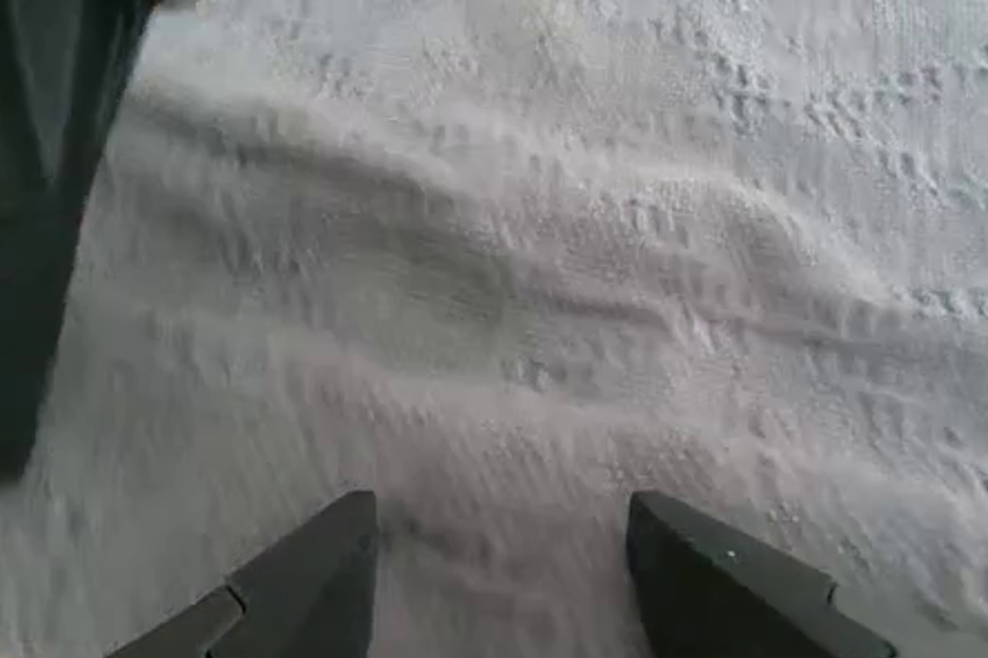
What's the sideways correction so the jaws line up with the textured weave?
Should be 0.7 cm to the right.
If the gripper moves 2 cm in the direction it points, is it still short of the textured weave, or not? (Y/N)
Y
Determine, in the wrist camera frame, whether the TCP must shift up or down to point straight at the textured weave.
Direction: up.
